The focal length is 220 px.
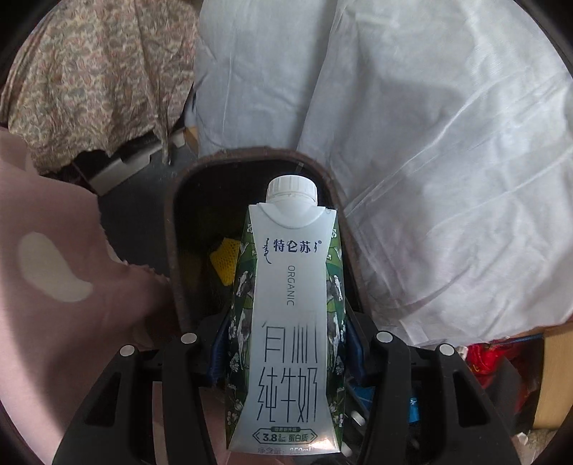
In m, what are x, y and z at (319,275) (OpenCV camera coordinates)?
(0.013, 0.015, 0.091)

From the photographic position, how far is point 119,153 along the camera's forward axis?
0.577m

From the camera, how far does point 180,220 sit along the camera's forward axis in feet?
0.773

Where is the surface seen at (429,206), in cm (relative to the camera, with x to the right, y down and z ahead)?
(12.8, -3.1, 16.7)

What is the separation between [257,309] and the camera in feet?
0.280

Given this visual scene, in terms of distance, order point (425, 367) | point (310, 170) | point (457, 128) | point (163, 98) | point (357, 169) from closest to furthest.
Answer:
point (425, 367) < point (457, 128) < point (357, 169) < point (310, 170) < point (163, 98)

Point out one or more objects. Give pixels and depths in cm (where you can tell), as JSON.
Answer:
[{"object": "large white plastic sheet", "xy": [430, 143], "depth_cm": 14.2}, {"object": "brown trash bin", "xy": [176, 215], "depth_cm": 21.8}, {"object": "floral cloth", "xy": [100, 72]}]

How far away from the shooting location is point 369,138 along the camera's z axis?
7.60 inches

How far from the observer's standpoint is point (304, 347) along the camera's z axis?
0.255 ft

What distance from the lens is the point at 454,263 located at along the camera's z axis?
171 mm

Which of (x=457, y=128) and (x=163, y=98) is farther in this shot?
(x=163, y=98)

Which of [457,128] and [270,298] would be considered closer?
[270,298]

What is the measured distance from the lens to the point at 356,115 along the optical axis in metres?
0.191

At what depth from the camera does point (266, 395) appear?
0.222ft

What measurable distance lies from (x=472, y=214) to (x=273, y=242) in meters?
0.175

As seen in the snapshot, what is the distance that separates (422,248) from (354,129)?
0.467 feet

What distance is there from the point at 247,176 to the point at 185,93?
51.8 cm

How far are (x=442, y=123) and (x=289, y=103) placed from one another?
8.10 inches
